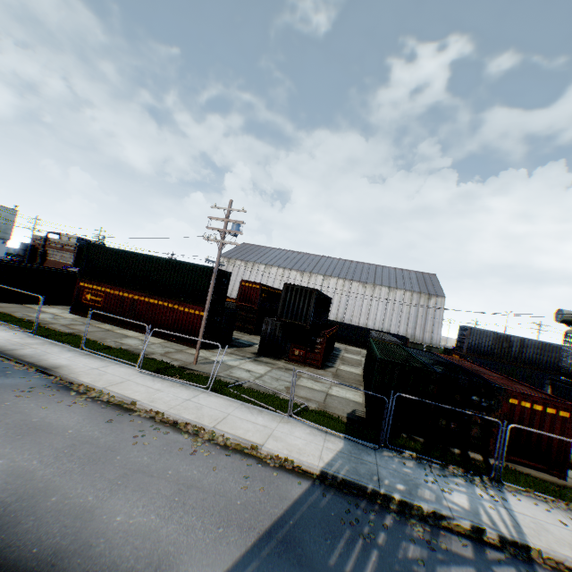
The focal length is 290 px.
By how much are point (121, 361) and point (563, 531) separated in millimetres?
18186

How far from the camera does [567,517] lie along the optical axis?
8.83 meters

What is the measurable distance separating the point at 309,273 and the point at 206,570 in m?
56.0

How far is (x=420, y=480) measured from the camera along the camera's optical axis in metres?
9.20

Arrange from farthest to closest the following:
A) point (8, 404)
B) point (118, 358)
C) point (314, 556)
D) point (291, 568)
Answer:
point (118, 358) → point (8, 404) → point (314, 556) → point (291, 568)

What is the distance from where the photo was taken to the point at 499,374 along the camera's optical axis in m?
17.8

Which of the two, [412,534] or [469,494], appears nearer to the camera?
[412,534]

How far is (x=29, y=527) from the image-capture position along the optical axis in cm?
518

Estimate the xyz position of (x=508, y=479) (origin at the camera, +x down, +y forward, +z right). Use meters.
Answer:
(7.18, 10.62, 8.28)

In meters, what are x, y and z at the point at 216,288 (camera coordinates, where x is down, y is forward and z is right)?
(0.17, 21.30, -5.16)

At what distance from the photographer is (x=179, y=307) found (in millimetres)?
21094

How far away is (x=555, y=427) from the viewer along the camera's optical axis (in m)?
11.7

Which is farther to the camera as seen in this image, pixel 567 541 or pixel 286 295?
pixel 286 295

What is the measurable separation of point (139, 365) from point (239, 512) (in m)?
10.5

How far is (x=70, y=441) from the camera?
7816 millimetres

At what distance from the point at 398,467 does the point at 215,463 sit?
6.11m

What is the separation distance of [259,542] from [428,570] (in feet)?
12.0

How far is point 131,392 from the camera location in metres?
11.1

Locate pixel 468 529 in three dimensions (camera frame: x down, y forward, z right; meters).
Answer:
(6.45, 7.58, 4.84)

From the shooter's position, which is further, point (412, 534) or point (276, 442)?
point (276, 442)

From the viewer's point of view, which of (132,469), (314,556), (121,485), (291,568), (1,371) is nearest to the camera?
(291,568)

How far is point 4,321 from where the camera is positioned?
1722 cm

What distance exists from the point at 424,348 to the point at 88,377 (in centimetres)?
5225
